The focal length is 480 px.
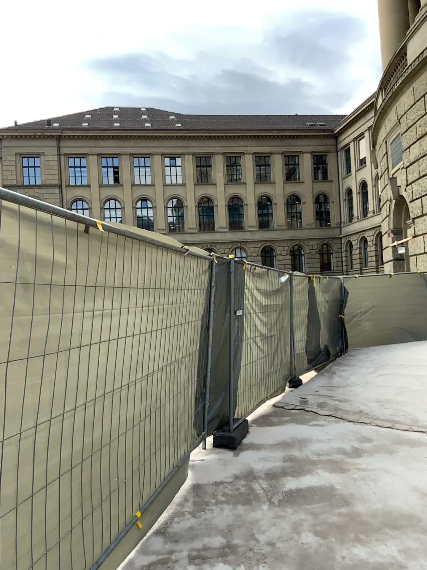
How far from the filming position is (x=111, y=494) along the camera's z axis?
275cm

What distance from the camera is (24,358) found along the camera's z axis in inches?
75.2

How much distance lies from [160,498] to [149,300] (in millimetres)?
1512

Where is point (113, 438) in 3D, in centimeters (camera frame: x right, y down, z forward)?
(-58, 90, 275)

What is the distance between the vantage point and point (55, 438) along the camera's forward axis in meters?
2.14

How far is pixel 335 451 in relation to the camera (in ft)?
15.1

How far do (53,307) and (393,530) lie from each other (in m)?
2.59

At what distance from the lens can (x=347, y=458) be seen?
4.43 m

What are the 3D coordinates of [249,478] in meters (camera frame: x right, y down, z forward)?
(0.29, 1.63, 3.98)

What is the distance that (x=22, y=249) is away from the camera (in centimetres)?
192

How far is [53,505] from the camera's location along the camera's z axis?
2139 mm

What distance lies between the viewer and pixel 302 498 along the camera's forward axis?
3574 millimetres

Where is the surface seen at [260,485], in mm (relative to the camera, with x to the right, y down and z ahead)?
(370, 1631, 3840)

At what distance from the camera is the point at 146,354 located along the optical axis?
3.22 m

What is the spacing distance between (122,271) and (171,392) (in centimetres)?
146

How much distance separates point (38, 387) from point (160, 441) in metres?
1.78

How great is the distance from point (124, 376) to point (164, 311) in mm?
806
